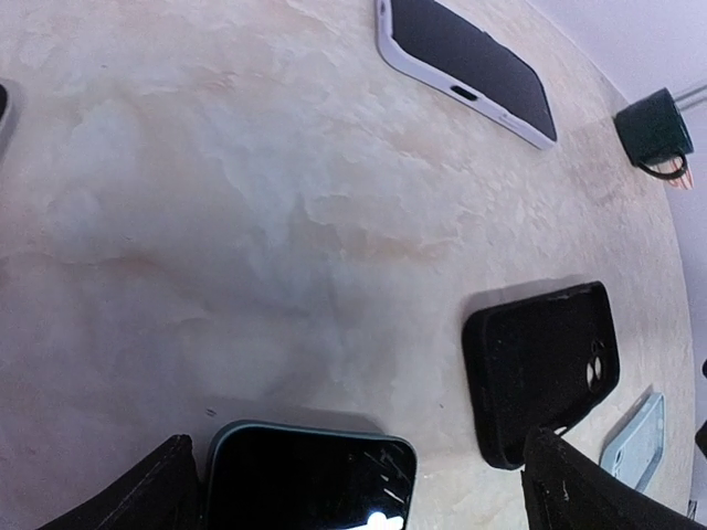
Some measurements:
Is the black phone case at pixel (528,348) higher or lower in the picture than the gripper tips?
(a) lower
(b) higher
b
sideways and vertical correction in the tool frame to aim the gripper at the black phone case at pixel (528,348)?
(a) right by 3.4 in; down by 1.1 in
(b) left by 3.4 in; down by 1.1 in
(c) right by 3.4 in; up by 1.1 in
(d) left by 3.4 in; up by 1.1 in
a
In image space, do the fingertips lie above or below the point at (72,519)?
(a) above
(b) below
a
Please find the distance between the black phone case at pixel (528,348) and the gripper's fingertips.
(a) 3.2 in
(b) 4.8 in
b
